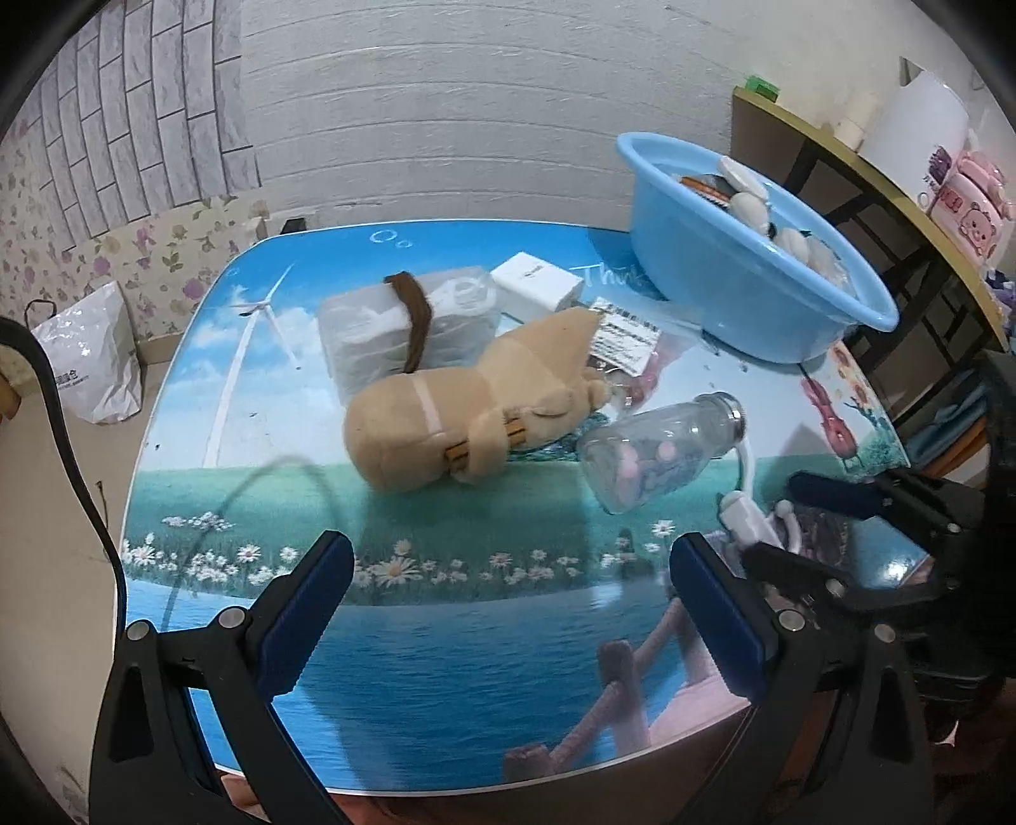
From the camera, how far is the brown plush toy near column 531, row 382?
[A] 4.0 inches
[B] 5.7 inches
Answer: B
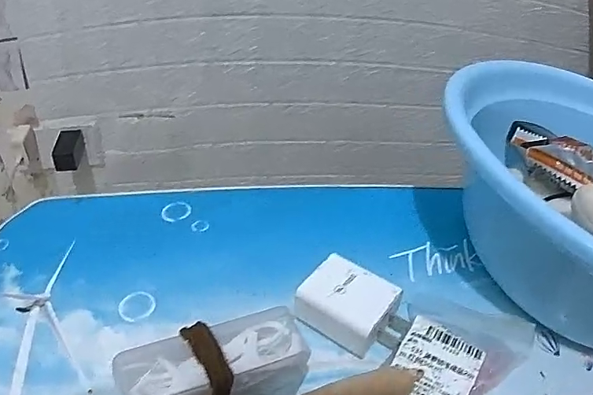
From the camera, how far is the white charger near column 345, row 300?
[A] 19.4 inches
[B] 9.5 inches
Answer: B
